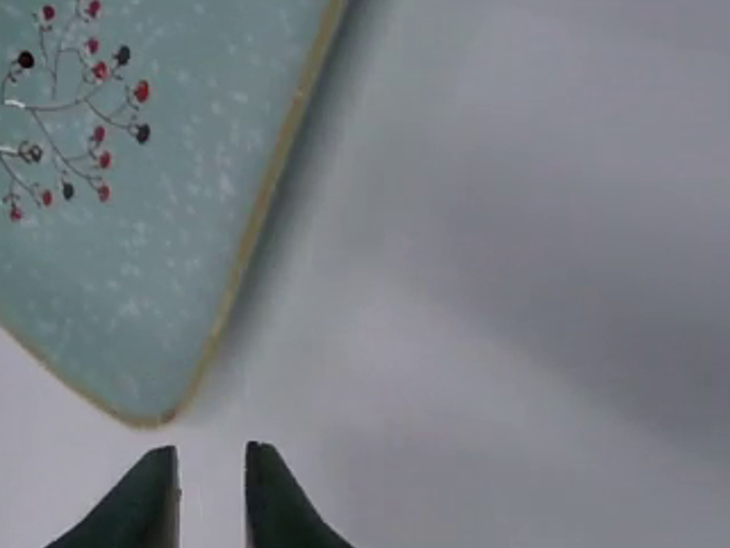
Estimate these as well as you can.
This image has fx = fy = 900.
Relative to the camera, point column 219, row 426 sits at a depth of 254mm.
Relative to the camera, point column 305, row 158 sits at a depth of 237mm.
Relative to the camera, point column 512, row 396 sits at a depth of 205mm.
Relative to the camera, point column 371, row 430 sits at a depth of 225mm.
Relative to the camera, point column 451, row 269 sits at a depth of 214mm.
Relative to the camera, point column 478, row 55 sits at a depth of 211mm.
